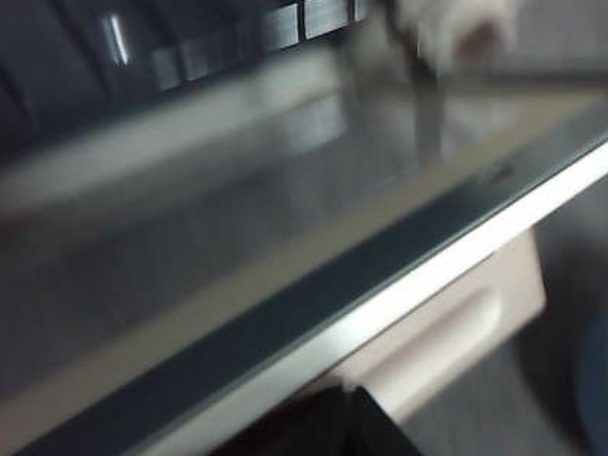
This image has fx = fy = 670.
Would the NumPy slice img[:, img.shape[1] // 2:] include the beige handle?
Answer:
yes
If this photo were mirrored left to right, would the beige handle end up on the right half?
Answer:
no
